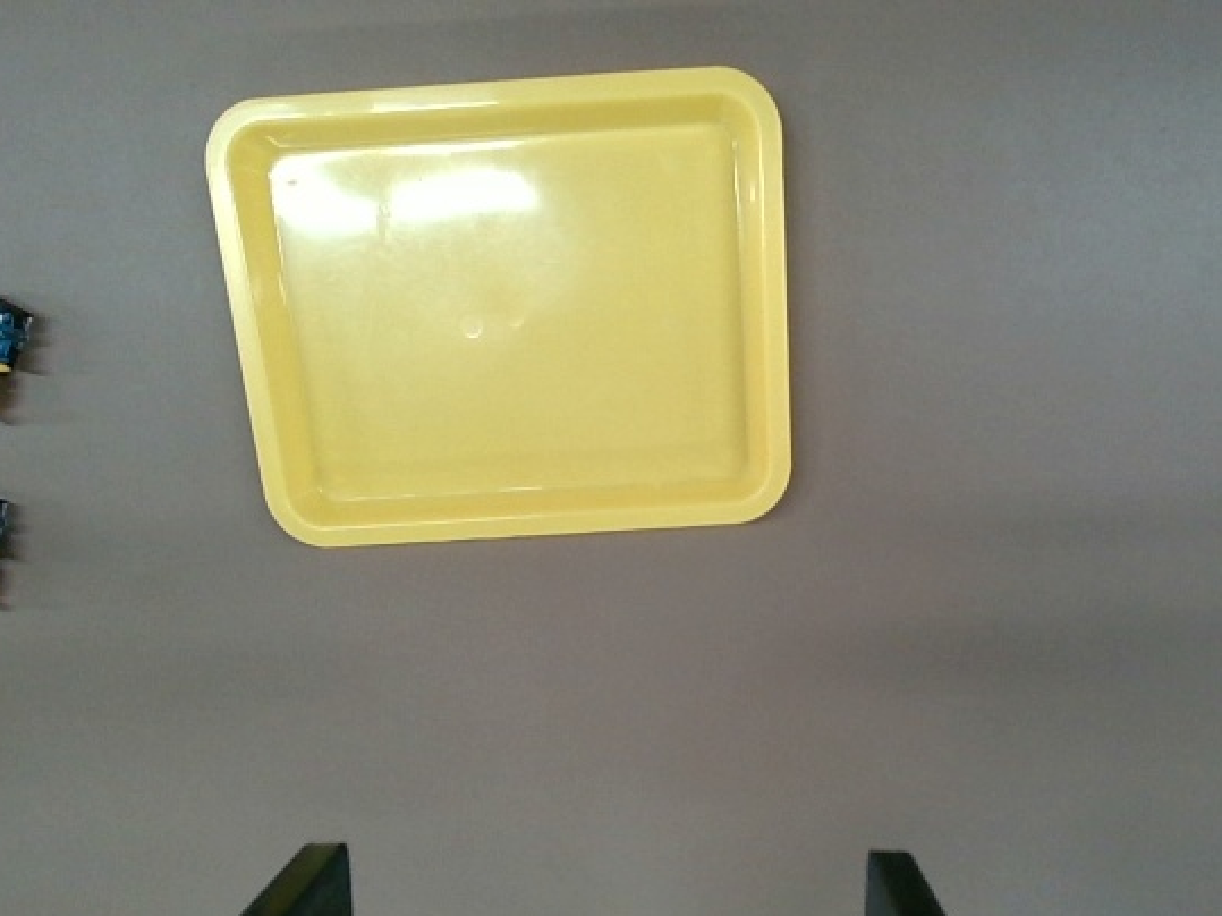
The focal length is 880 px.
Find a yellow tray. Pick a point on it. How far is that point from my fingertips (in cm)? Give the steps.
Where the fingertips would meet: at (616, 867), depth ~ 16.4 cm
Yellow tray: at (504, 289), depth ~ 54.9 cm
Ahead = object depth - fingertip depth = 54.9 - 16.4 = 38.5 cm
Right of the fingertips ~ -9.6 cm
Down from the fingertips ~ -22.2 cm
Total distance = sqrt(ahead**2 + right**2 + down**2) = sqrt(38.5**2 + (-9.6)**2 + (-22.2)**2) = 45.5 cm
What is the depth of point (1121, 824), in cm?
64.0
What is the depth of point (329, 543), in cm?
56.5
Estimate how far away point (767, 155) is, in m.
0.505
